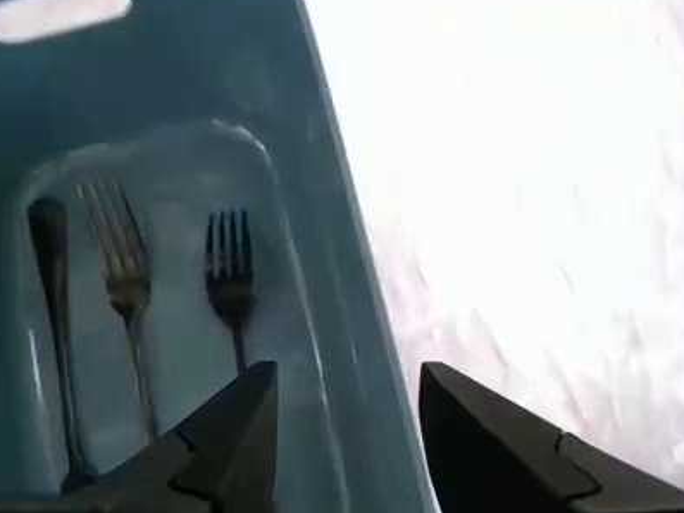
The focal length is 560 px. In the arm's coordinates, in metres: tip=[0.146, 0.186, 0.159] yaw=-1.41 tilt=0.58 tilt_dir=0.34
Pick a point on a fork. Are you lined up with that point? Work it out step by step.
Fork: pixel (112, 226)
Where the gripper would land: (356, 401)
Gap right in the image ≈ -0.128 m
Gap up in the image ≈ 0.093 m
Image right, in the arm's axes = (cos(yaw), sin(yaw)) = (cos(-1.41), sin(-1.41)) = (0.160, -0.987)
Image up, in the arm's axes = (-sin(yaw), cos(yaw)) = (0.987, 0.160)
Move = gap right · image right + gap up · image up = -0.128 · (0.160, -0.987) + 0.093 · (0.987, 0.160) = (0.071, 0.141) m
New position = tip + move = (0.146, 0.186) + (0.071, 0.141) = (0.217, 0.327) m
Length of the move = √(0.071² + 0.141²) = 0.158 m
Lined up (within 0.02 m)? 0.158 ≥ 0.02, so no
